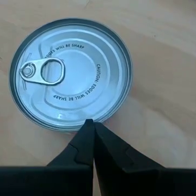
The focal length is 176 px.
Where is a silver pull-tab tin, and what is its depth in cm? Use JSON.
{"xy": [70, 73], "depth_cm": 12.1}
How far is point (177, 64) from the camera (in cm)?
14.6
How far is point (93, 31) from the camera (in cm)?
12.3
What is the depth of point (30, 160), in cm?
13.6
